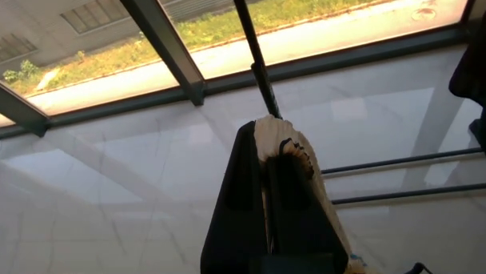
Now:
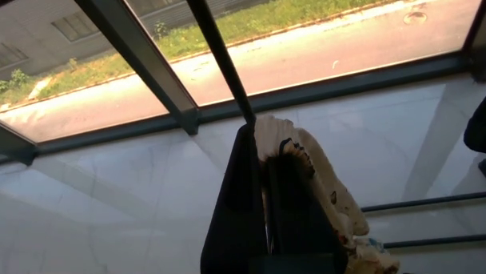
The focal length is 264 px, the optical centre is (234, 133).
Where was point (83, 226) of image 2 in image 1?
[90, 194]
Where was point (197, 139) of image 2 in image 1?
[202, 110]
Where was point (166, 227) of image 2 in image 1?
[172, 194]
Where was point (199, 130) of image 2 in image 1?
[205, 102]
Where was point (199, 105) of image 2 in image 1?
[205, 78]
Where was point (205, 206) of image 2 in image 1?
[211, 174]
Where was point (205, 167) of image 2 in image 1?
[211, 137]
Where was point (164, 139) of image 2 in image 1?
[171, 113]
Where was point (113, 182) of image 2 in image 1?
[120, 153]
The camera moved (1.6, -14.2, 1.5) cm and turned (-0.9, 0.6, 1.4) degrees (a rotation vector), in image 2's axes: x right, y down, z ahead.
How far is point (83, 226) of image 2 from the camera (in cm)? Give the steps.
In image 1: (90, 194)
Lens distortion: small
Without the rotation = (90, 194) rotated by (0.9, -0.6, -1.4) degrees = (88, 194)
Parallax in y = 194 - 226 = -32 px
Pixels from centre = 194 - 133 = 61 px
Depth = (focal length * move down - pixels from centre * move ahead) / parallax = (264 * (-14.2) - 61 * 1.5) / (-32) = (-3748.8 - 91.5) / (-32) = -3840.3 / (-32) = 120.0 cm
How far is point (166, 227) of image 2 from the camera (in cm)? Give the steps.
In image 1: (172, 194)
Lens distortion: small
Without the rotation = (172, 194) rotated by (0.9, -0.6, -1.4) degrees = (171, 191)
Parallax in y = 191 - 227 = -36 px
Pixels from centre = 191 - 133 = 58 px
Depth = (focal length * move down - pixels from centre * move ahead) / parallax = (264 * (-14.2) - 58 * 1.5) / (-36) = (-3748.8 - 87) / (-36) = -3835.8 / (-36) = 106.6 cm
